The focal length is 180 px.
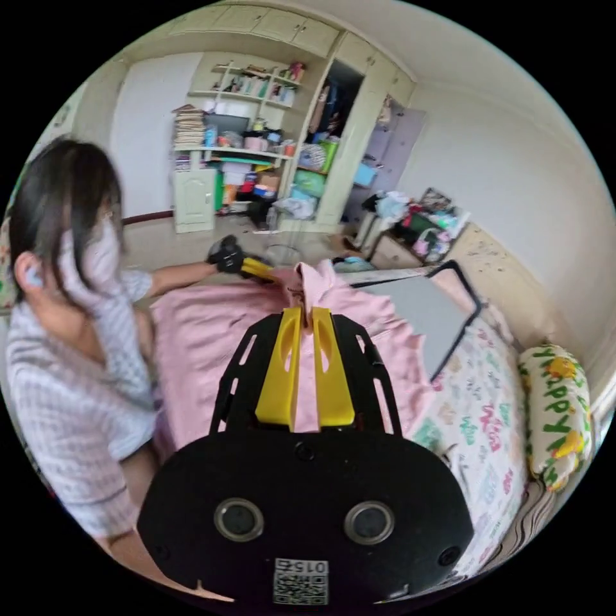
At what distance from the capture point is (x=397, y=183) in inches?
79.30

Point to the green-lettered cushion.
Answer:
[557,411]

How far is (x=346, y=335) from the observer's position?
9.4 centimetres

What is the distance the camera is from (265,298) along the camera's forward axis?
0.535 m

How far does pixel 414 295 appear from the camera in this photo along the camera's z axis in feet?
3.161

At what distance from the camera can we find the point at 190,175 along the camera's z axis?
131.6 cm

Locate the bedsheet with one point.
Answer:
[478,417]

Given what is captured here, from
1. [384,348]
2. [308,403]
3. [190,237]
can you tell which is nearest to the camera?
[308,403]

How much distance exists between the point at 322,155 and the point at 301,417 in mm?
2569

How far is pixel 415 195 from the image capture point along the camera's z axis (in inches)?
73.69

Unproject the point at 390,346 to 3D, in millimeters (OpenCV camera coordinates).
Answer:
(286, 125, 567)

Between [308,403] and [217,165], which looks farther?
[217,165]

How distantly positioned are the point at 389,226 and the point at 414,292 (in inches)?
51.66

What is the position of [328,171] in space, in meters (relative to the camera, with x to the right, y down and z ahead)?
(0.291, -1.802, 1.933)

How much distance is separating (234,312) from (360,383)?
1.456 feet

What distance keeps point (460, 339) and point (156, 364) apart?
1304mm

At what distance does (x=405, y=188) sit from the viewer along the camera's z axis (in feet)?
6.419

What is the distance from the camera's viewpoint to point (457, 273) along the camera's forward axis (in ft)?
3.917

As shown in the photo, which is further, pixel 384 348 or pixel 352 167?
pixel 352 167
